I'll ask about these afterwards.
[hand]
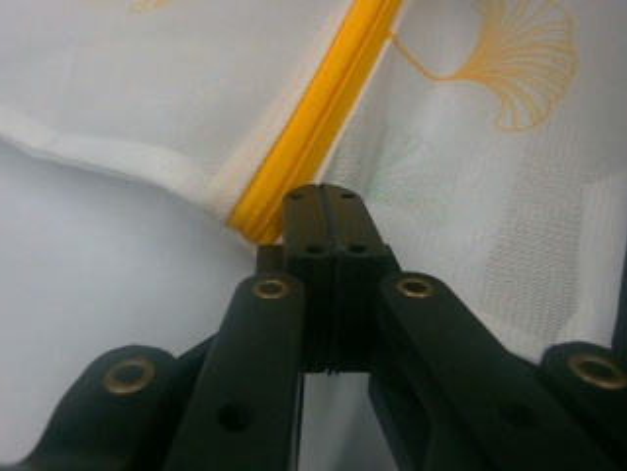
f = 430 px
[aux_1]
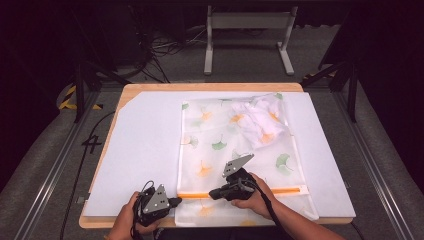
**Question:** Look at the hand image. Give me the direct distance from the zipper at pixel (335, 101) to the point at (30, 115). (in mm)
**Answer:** About 100 mm

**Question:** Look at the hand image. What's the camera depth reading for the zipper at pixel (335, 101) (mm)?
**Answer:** About 118 mm

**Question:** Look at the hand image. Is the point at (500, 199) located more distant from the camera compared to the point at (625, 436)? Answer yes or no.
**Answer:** Yes

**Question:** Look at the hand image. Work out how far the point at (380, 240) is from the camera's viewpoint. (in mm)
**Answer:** About 84 mm

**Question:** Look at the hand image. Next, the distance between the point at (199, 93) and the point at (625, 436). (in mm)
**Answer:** About 121 mm

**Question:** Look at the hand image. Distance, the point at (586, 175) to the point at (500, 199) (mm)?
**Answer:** About 25 mm

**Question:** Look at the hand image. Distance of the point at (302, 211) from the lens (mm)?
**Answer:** About 94 mm

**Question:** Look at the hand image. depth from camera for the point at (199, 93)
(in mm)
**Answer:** About 125 mm

